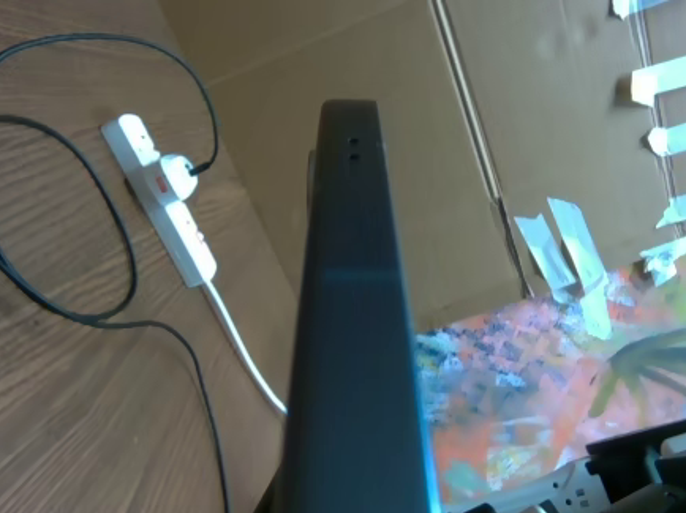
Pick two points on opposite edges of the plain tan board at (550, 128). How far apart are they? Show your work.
Actual span ≈ 25.9 cm
Endpoints: (489, 145), (631, 107)
Span in the image = sqrt((631 - 489)^2 + (145 - 107)^2) = 147 px
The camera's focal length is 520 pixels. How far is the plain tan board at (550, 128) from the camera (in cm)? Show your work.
Depth = focal length * actual span / span in the image = 520 * 25.9 / 147 = 91.6 cm
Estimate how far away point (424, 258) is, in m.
1.02
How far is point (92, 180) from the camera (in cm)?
50.3
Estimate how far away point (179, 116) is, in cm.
78.1
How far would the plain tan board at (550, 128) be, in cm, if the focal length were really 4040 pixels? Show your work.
Depth = focal length * actual span / span in the image = 4040 * 25.9 / 147 = 711.8 cm
